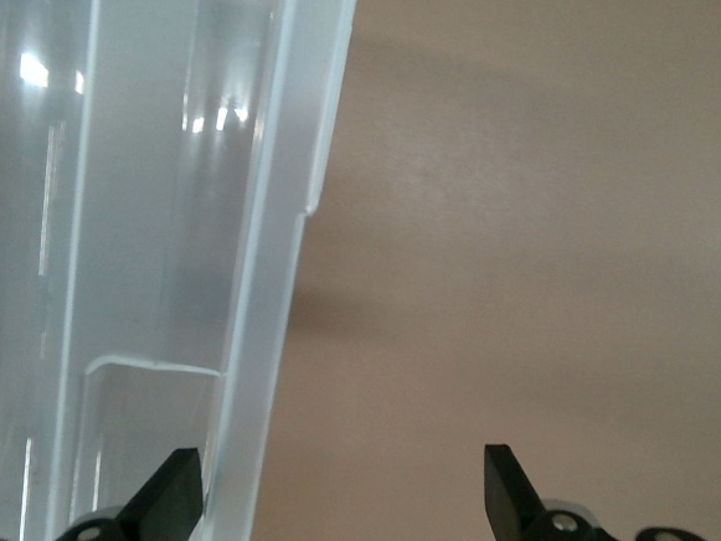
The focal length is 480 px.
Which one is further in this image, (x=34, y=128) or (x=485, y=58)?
(x=485, y=58)

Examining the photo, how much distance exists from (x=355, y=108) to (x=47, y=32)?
0.547ft

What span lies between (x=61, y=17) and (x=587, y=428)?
42.4cm

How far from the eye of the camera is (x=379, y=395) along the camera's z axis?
0.337 meters

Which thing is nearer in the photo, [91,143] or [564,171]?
[91,143]

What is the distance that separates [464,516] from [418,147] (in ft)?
0.910

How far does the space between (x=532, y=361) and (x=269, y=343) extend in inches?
9.76

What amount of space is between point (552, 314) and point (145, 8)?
0.308 meters

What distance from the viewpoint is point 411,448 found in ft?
1.139

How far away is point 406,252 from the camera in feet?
1.046

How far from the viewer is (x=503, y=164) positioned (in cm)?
31.2

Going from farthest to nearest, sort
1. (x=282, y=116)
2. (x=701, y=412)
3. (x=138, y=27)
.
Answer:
(x=701, y=412), (x=138, y=27), (x=282, y=116)

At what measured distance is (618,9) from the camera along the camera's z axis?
0.978ft

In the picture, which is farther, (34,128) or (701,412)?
(701,412)

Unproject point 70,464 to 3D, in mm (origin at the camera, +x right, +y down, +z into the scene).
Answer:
(-168, 113, 279)

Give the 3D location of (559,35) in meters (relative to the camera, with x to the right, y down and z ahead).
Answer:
(0.125, -0.148, 0.299)

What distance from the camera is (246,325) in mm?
149

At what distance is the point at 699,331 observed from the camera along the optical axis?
34.6 cm

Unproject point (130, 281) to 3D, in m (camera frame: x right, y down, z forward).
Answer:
(-0.130, 0.006, 0.276)

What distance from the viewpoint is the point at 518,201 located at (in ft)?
1.041

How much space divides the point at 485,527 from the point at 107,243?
13.22 inches

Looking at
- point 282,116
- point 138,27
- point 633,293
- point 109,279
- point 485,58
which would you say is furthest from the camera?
point 633,293

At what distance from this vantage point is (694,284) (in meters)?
0.339
